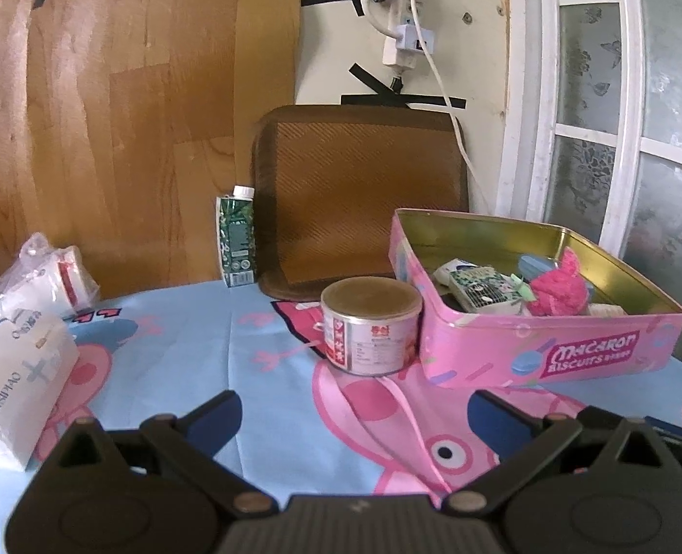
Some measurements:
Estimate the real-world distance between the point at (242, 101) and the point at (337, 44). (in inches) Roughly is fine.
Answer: 7
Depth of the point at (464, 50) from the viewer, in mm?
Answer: 521
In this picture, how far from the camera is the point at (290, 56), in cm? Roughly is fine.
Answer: 43
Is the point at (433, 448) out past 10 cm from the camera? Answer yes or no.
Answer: yes
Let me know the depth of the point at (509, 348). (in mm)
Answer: 247
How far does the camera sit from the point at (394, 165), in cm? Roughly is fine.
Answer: 53
